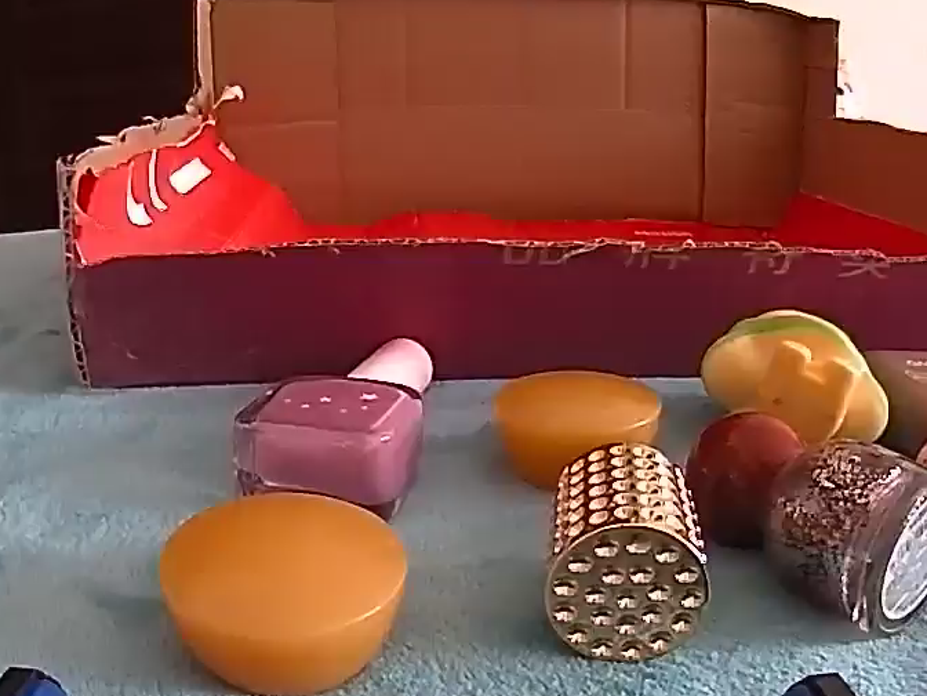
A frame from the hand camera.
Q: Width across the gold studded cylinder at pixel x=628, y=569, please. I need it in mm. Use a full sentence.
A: The gold studded cylinder at pixel x=628, y=569 measures 23 millimeters across.
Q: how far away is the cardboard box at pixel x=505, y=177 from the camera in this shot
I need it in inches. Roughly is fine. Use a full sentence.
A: The z-distance from the camera to the cardboard box at pixel x=505, y=177 is 18 inches.
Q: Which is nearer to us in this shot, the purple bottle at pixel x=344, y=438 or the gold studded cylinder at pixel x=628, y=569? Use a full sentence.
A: Measured from the camera, the closer of the purple bottle at pixel x=344, y=438 and the gold studded cylinder at pixel x=628, y=569 is the gold studded cylinder.
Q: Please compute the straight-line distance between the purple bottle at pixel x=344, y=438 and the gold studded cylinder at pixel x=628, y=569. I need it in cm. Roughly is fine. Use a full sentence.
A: The actual distance between the purple bottle at pixel x=344, y=438 and the gold studded cylinder at pixel x=628, y=569 is close to 7 centimeters.
